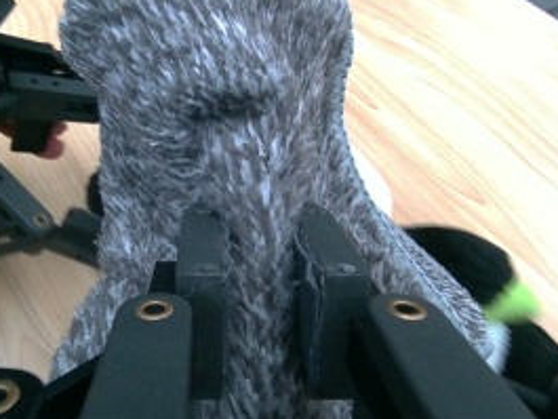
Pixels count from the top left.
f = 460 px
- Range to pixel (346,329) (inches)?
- 3.1 inches
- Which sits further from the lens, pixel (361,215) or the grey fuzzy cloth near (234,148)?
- Pixel (361,215)
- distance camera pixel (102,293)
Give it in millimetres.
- 104 millimetres
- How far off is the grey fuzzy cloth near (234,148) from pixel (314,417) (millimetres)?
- 55 millimetres
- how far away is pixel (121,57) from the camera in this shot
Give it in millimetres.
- 90 millimetres
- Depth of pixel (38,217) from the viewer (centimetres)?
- 16.2 centimetres
